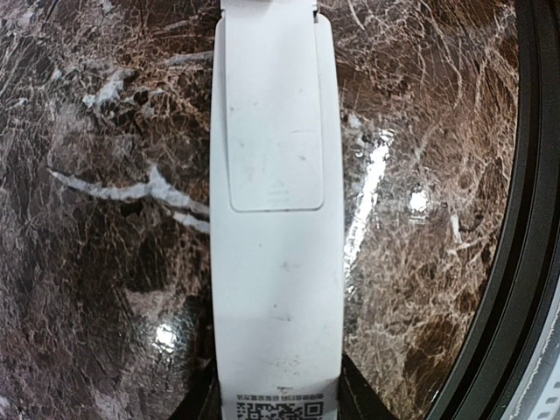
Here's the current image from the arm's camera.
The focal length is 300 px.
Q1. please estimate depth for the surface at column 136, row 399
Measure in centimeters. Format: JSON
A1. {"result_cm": 9}

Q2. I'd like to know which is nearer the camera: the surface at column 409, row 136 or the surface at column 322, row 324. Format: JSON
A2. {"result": "surface at column 322, row 324"}

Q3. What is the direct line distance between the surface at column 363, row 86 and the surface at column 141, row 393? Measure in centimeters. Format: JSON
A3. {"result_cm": 14}

